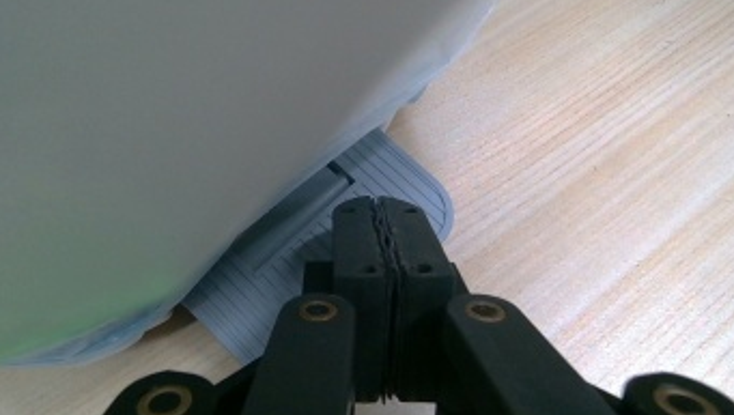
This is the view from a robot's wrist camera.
From where this photo was taken, how far away is the surface at (412, 106)? Answer in a sentence.

It's roughly 15.9 cm from the lens.

Between the surface at (498, 269) and the surface at (642, 231), how far is it? Tell me briefly.

Approximately 4.6 cm.

What's the distance from my viewpoint to the surface at (498, 269)? Tell me briefly.

Roughly 12.9 cm from the viewpoint.

